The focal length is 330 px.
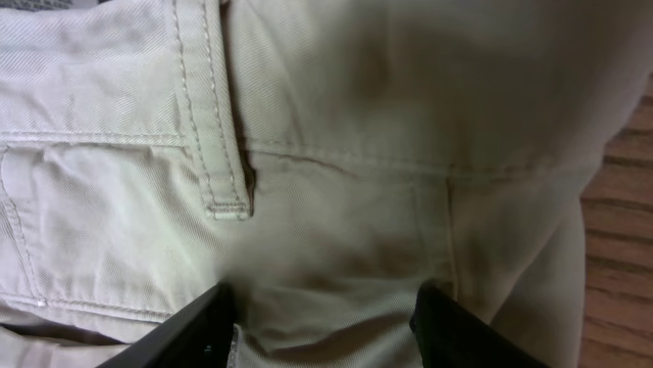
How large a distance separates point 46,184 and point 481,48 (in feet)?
0.447

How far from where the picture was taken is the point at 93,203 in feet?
0.349

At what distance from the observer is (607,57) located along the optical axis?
77 millimetres

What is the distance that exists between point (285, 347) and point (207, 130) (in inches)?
2.68

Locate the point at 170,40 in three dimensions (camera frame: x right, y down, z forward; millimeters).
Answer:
(-40, -37, 87)

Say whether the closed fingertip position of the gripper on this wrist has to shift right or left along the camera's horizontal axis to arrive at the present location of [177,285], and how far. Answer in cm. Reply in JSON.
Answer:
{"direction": "left", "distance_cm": 4.6}

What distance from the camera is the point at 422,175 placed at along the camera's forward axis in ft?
0.275

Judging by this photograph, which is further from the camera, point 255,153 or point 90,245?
point 90,245

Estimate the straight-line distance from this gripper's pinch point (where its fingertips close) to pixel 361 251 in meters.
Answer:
0.020

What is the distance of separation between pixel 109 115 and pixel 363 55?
0.251 feet

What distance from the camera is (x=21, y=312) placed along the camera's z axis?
0.126m

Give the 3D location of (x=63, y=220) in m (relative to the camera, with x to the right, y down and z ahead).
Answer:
(-0.087, 0.013, 0.110)

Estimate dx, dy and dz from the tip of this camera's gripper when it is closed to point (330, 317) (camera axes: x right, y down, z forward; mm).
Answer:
(2, 4, 1)

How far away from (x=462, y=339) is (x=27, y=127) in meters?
0.138

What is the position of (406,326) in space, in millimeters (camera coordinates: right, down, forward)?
(24, 41, 94)

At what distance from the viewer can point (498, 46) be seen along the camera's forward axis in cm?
7.7

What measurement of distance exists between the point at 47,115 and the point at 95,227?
1.51 inches

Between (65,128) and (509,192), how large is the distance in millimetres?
131

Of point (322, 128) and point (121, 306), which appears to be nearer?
point (322, 128)

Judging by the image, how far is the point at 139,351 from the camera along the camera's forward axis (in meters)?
0.058

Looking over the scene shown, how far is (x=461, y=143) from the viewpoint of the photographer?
0.271 feet

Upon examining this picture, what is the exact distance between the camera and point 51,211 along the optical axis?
110 mm

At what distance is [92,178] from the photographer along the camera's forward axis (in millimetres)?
104

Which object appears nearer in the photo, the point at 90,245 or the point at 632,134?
the point at 632,134

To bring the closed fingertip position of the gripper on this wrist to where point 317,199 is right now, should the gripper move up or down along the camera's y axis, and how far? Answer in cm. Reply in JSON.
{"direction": "up", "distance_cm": 3.0}
